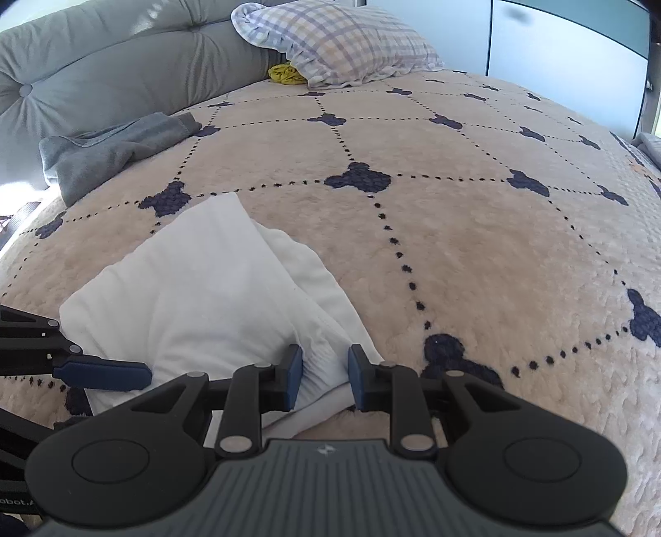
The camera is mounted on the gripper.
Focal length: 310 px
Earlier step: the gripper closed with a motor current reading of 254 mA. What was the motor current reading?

254 mA

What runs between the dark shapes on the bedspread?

Dotted lines

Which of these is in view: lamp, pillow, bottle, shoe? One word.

Pillow

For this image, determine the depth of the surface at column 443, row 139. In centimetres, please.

39.2 cm

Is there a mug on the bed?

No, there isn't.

